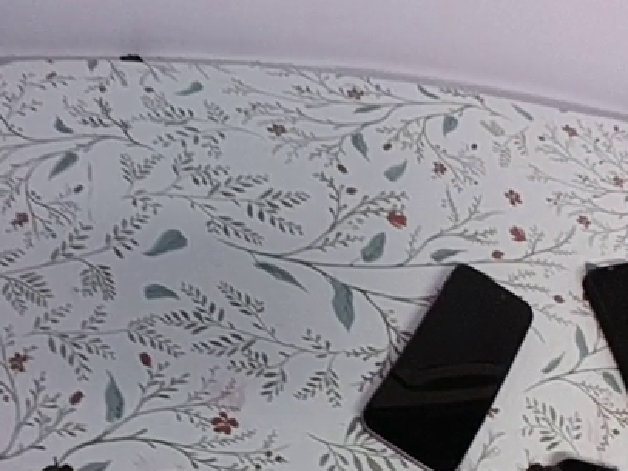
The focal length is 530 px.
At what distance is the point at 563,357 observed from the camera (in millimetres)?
355

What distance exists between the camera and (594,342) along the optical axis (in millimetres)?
366

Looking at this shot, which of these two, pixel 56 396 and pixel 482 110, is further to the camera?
pixel 482 110

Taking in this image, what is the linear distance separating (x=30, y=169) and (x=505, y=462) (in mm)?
412

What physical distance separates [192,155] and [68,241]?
0.12 m

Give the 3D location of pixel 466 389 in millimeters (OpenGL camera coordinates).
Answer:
(99, -100, -322)

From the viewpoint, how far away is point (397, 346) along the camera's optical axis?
34.2 cm

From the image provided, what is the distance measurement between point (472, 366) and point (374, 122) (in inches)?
9.24

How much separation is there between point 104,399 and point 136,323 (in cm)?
5.5

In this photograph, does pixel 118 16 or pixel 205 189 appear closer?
pixel 205 189

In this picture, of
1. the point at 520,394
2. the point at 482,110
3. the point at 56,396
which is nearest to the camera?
the point at 56,396

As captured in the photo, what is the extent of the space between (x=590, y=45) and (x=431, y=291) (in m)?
0.35

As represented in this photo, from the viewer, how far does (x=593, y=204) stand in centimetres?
45.3

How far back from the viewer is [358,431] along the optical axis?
0.30 meters

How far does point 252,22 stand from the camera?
0.47 metres

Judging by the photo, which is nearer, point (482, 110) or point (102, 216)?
point (102, 216)

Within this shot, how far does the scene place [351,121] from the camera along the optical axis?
0.46 meters

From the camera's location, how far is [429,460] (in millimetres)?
293

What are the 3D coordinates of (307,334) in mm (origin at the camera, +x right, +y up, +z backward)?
(-4, -64, -339)

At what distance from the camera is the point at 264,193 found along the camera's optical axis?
39.9 centimetres

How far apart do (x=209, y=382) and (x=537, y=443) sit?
0.723 ft

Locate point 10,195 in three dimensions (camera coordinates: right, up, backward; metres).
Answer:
(-0.236, 0.031, -0.362)

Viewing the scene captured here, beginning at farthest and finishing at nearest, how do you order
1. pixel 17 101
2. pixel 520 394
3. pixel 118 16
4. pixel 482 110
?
1. pixel 482 110
2. pixel 118 16
3. pixel 17 101
4. pixel 520 394
